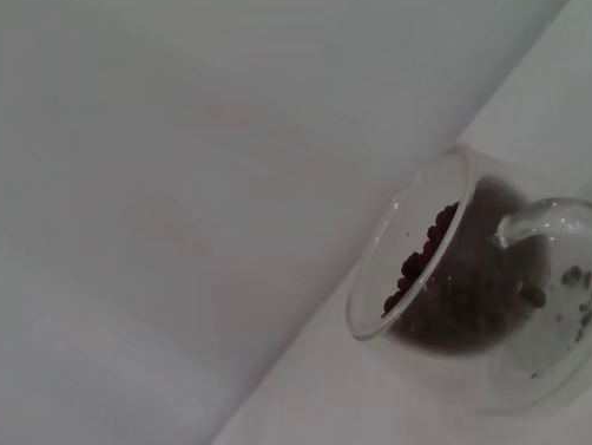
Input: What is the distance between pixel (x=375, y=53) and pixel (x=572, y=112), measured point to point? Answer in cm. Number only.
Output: 19.3
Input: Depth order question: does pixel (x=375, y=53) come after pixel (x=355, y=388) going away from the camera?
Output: yes
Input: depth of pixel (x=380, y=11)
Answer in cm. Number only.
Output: 52.5
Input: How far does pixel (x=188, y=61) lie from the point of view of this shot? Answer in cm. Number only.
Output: 55.8
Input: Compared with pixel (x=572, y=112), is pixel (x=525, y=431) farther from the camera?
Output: no
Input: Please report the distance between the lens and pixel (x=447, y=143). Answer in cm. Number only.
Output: 56.9
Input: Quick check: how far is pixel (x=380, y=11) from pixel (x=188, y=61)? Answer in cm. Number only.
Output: 15.1
